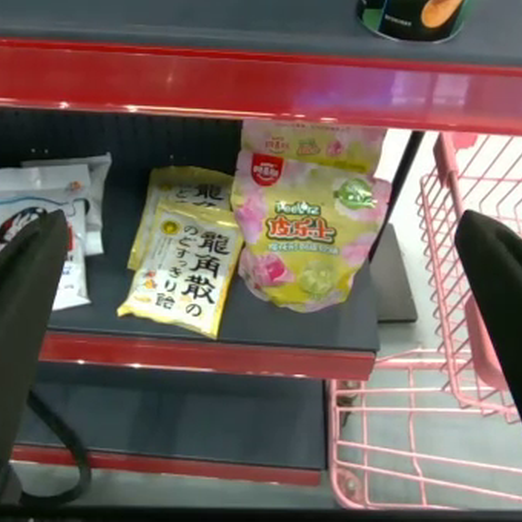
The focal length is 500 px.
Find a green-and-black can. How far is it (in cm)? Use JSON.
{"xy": [415, 2], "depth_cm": 27.9}
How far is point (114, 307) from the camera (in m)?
0.661
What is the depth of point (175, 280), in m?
0.661
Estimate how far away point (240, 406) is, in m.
0.987
